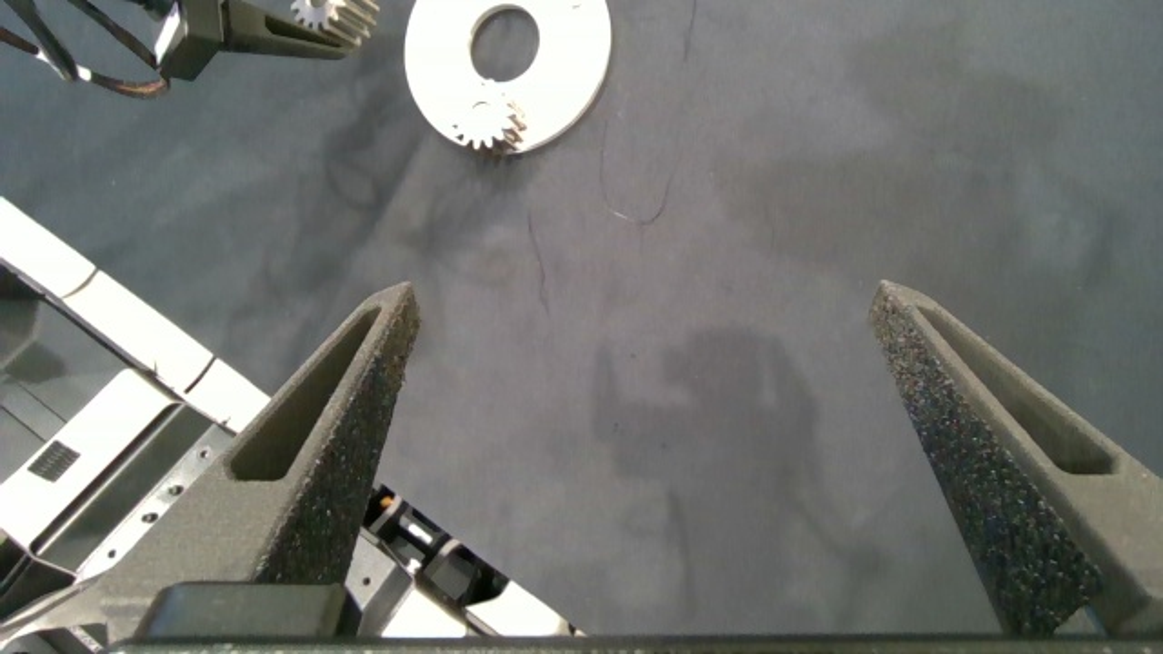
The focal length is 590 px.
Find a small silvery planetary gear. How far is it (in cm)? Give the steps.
Position in the image: (491, 126)
Opposite edges: (469, 107), (519, 141)
Size in the image = sqrt((519 - 469)**2 + (141 - 107)**2) = 60 px
Physical size ~ 3.6 cm
Depth = focal length * physical size / size in the image = 590 * 3.6 / 60 = 35.4 cm
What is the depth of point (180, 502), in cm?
7.4
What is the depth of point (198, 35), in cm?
27.8
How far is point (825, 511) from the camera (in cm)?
34.0
